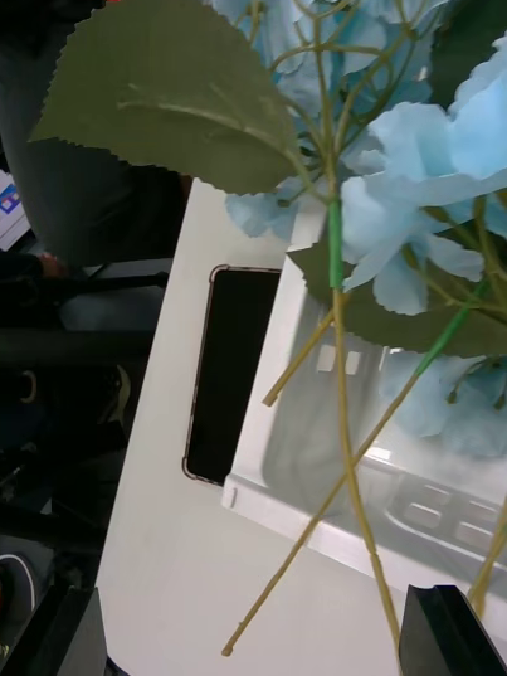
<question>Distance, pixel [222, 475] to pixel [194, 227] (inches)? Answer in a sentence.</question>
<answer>Taking depth into account, pixel [222, 475] and pixel [194, 227] are 7.9 in apart.</answer>
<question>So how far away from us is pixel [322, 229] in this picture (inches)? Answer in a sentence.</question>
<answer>The camera depth at pixel [322, 229] is 9.3 in.</answer>
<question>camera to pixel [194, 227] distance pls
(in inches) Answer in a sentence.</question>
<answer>Seen from the camera, pixel [194, 227] lies at a depth of 16.3 in.</answer>
